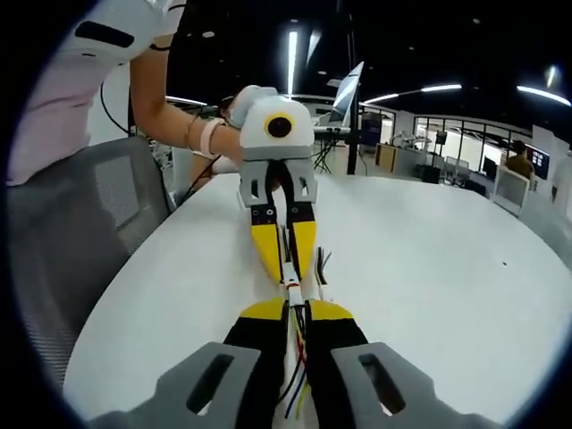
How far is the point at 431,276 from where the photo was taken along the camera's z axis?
0.175 meters

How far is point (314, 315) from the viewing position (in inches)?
3.58

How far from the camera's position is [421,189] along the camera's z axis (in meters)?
0.529

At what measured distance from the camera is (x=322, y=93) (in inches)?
207.37

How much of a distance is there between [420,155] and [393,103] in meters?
2.351

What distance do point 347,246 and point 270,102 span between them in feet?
0.628

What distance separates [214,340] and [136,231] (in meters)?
0.218

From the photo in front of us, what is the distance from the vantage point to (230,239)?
0.791ft

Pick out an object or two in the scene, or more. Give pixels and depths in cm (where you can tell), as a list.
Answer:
- white connector (293, 290): 13.0 cm
- laptop (349, 89): 50.5 cm
- grey mesh chair (99, 214)

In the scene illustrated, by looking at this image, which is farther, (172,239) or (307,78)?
(307,78)

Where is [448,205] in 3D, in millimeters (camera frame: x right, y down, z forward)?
(456, -36, 408)

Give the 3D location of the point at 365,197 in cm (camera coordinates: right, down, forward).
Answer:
(17.0, -4.5, 40.6)

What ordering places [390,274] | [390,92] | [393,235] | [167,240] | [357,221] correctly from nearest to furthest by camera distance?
[390,274], [167,240], [393,235], [357,221], [390,92]

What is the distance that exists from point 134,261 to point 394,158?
16.955 feet

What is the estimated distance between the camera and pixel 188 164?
2.730 ft

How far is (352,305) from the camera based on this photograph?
0.497ft

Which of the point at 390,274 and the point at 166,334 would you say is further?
the point at 390,274

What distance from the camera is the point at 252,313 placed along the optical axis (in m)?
0.089
